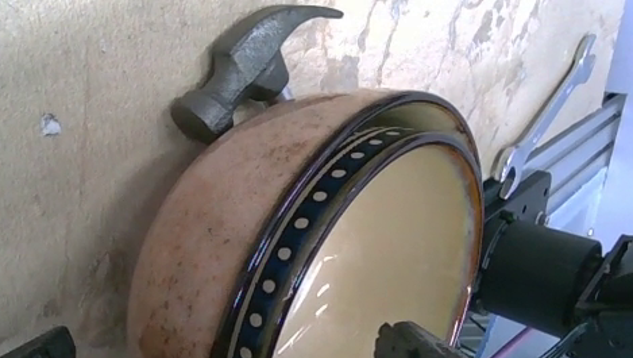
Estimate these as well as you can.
From the lens, the surface at (x=11, y=278) is about 14.0 cm away.
Along the camera's viewing axis, the surface at (x=570, y=238) is 34.9 cm out.
Measured from the camera, the farther of the surface at (x=154, y=177) and the surface at (x=60, y=42) is the surface at (x=154, y=177).
Along the camera's viewing axis, the surface at (x=572, y=355) is 31.5 cm out.
Seen from the camera, the surface at (x=498, y=108) lies at a depth of 36.9 cm.
The distance separating the surface at (x=60, y=42) and the surface at (x=498, y=108) is roughly 28.7 cm.
Looking through the camera, the surface at (x=211, y=131) is about 16.7 cm away.
The direct distance between the surface at (x=211, y=131) and the surface at (x=154, y=177) works out to 2.2 cm.
